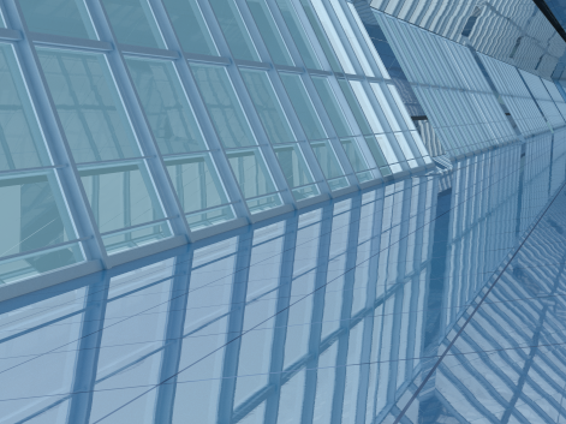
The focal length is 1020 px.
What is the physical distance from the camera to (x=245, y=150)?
107 ft

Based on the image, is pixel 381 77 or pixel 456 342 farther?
pixel 381 77

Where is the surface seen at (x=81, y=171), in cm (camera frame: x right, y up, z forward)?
(-662, 124, 3536)

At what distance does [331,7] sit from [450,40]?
19.1m

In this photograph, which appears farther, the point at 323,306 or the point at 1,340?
the point at 1,340

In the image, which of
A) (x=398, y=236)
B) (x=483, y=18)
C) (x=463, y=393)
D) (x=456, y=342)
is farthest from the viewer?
(x=483, y=18)

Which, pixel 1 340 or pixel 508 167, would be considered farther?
pixel 508 167

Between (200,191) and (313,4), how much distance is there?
11.4 metres

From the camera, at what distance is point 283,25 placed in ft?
64.6

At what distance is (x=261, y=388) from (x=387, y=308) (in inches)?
54.0

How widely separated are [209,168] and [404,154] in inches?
457

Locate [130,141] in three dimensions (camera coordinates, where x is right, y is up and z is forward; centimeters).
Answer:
(-487, 210, 3409)

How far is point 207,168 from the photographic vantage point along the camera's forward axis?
3243cm

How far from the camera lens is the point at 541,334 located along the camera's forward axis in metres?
3.82

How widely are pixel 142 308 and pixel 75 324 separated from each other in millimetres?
439

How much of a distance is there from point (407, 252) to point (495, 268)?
1.50 meters

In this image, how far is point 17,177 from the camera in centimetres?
3749

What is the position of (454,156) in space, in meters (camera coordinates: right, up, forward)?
(4.92, 1.52, 30.95)

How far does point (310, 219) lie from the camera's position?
12754 millimetres

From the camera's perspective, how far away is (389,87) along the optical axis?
21723 millimetres

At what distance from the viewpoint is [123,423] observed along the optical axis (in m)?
3.52

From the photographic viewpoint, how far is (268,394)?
11.8ft

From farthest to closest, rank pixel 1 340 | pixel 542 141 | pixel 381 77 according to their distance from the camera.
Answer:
pixel 542 141, pixel 381 77, pixel 1 340
